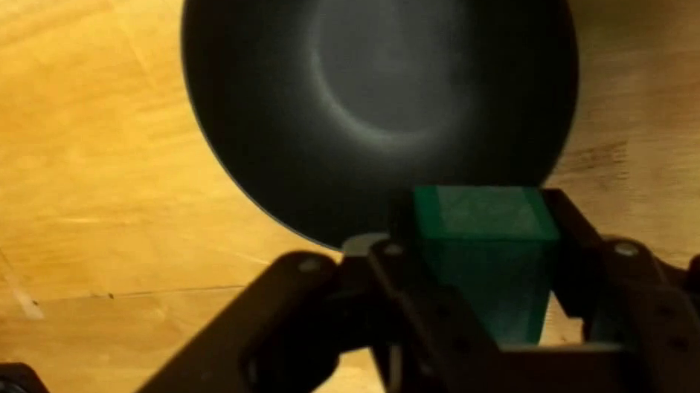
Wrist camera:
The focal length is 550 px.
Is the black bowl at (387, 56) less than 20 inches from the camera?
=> yes
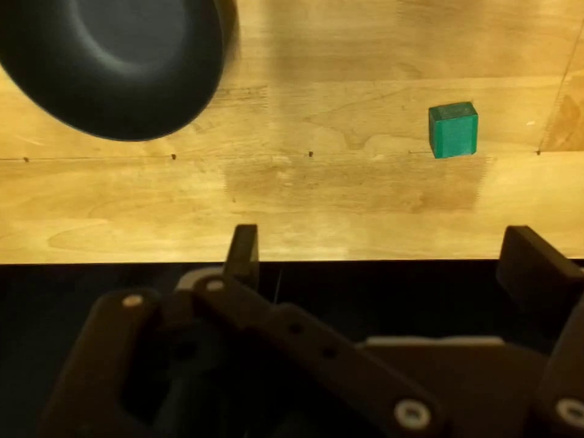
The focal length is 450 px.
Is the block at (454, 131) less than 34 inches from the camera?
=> yes
